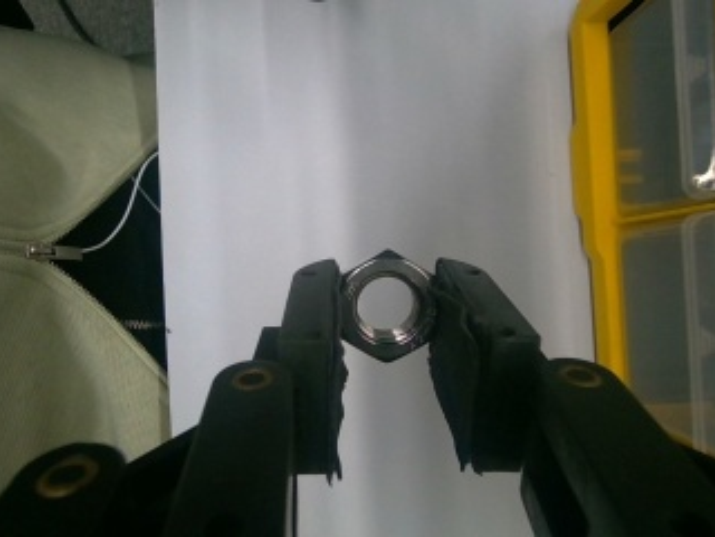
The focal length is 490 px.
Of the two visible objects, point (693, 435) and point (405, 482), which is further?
point (405, 482)

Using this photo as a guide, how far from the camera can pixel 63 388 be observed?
11.32 inches

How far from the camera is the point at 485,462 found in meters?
0.081

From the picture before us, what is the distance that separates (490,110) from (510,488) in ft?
0.793

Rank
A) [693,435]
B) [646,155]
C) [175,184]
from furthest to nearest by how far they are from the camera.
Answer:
[175,184], [646,155], [693,435]

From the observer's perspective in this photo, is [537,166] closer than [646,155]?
No

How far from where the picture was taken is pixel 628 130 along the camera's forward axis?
27.9 centimetres

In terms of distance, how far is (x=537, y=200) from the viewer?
1.034 feet

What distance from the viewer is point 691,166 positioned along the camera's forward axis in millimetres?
226

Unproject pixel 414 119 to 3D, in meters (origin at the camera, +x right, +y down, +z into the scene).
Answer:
(0.036, -0.094, 0.308)

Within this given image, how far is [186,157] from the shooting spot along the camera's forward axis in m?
0.293

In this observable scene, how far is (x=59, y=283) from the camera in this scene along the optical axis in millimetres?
280

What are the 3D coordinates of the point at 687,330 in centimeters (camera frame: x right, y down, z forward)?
(16.2, 3.0, 24.3)

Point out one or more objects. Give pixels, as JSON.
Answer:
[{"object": "thin white cord", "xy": [124, 218]}]

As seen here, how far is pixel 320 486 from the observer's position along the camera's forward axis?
0.299 m

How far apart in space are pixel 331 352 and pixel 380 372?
0.233m

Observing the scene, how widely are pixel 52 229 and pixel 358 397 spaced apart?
210 mm

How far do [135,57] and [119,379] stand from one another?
250 millimetres
